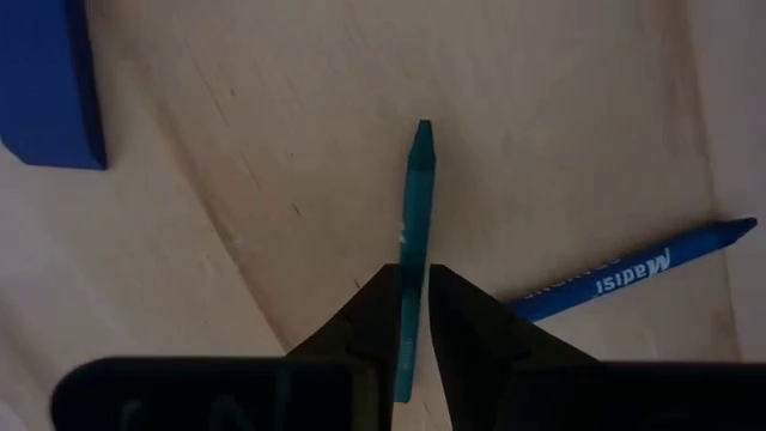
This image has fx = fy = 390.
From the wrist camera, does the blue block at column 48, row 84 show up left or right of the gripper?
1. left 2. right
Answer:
1. left
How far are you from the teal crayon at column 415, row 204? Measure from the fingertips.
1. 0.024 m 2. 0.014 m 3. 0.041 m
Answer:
1. 0.024 m
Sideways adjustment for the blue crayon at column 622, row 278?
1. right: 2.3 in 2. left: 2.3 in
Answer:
1. right: 2.3 in
